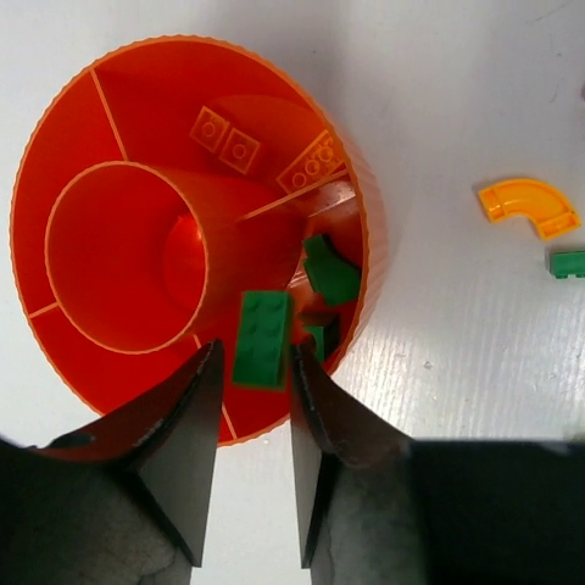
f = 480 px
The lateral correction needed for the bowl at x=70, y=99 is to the left.
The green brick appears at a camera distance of 15cm.
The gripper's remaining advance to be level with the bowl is 9cm.
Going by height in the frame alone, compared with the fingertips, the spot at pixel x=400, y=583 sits lower.
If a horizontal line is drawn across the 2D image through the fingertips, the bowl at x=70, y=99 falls above it.
